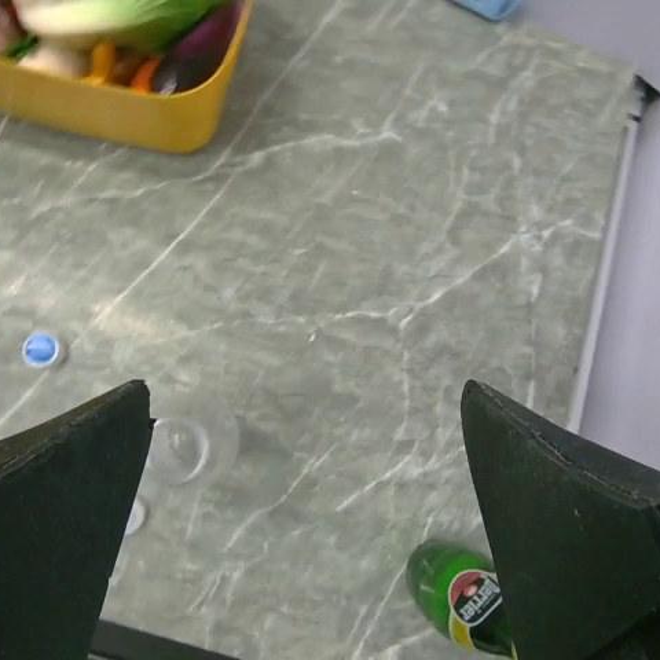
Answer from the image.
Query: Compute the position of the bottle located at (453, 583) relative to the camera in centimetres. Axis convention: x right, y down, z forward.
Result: (9.3, 18.4, 38.6)
